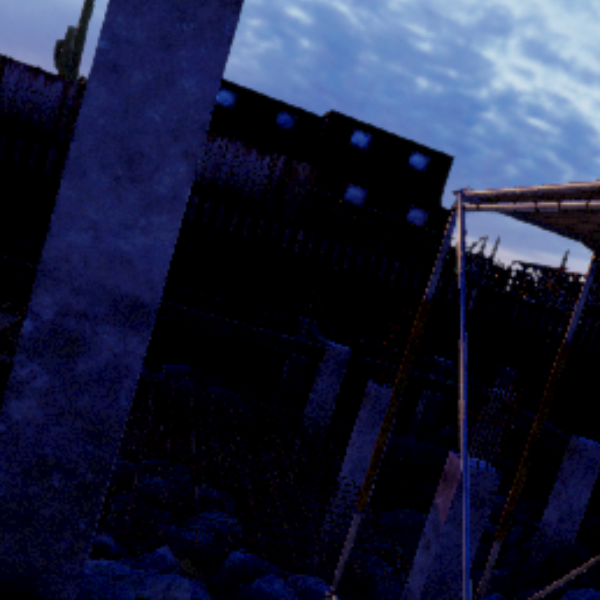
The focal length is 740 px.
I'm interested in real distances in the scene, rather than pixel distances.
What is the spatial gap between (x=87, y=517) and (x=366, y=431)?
36.3 feet

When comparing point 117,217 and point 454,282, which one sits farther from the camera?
point 454,282

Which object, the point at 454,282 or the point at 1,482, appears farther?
the point at 454,282

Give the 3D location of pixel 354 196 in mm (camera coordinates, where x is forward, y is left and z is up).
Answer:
(31681, -2440, 4233)

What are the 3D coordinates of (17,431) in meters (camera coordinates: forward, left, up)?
(4.08, 1.45, -0.71)

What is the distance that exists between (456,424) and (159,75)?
3293cm

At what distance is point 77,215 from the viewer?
158 inches

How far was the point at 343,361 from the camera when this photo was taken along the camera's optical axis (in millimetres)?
19783

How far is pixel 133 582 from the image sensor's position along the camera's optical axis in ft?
33.0

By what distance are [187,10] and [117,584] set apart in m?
8.28

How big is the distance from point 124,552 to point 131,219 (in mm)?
11730

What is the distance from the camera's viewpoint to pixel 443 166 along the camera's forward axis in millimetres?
34600

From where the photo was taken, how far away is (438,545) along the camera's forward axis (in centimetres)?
991

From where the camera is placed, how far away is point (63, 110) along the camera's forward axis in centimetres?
2984

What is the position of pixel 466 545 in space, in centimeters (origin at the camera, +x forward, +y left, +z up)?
(446, -105, -155)

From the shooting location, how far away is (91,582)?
1014cm

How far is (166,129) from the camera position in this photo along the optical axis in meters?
4.02

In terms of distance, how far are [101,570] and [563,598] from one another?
28.9ft

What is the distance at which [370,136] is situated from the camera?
34.0 m

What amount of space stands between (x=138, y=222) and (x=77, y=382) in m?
0.91

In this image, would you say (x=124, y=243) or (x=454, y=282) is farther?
(x=454, y=282)
